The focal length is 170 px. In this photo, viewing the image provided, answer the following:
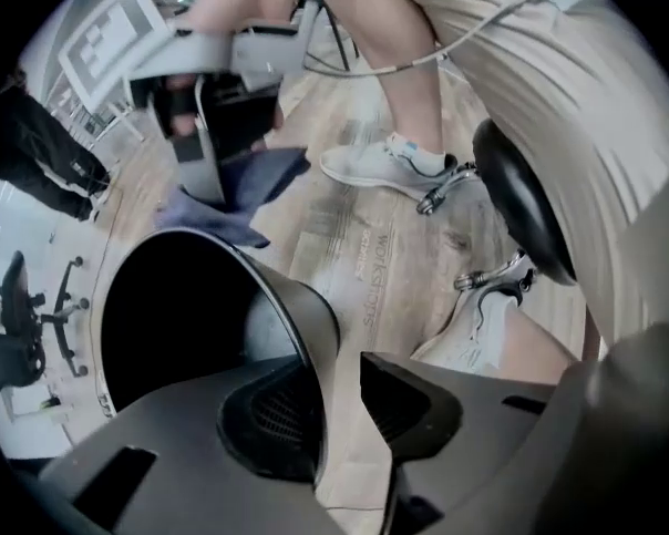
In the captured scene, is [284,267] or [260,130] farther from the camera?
[284,267]

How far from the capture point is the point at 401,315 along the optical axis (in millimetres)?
305

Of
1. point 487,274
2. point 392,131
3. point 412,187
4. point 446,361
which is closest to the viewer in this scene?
point 446,361

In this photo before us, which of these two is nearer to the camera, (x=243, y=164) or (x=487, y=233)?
(x=243, y=164)

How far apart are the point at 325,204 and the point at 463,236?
342 mm

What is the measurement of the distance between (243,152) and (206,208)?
0.205 feet

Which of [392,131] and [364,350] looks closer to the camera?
[364,350]

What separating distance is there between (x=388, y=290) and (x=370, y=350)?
12.1 cm

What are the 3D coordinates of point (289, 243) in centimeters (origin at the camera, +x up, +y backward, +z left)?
(5.3, -35.3, 9.6)

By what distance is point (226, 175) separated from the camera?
12.9cm

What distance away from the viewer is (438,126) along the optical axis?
0.232 metres

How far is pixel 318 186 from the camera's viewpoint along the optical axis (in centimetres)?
38.7

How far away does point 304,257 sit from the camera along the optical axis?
0.344 metres

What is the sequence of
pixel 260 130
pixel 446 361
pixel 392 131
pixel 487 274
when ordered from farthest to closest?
pixel 392 131 → pixel 487 274 → pixel 446 361 → pixel 260 130

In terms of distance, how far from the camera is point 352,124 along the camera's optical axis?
44.9 cm

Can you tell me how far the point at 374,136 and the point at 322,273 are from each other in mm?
449

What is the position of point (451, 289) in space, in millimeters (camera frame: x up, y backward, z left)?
(-47, -311, -250)

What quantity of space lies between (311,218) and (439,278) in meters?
0.306

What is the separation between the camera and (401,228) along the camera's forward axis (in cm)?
35.0

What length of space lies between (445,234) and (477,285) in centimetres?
13.7

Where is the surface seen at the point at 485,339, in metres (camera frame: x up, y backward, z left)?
(-0.112, -0.192, -0.235)

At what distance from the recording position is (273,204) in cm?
37.8

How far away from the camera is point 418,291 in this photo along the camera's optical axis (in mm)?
314
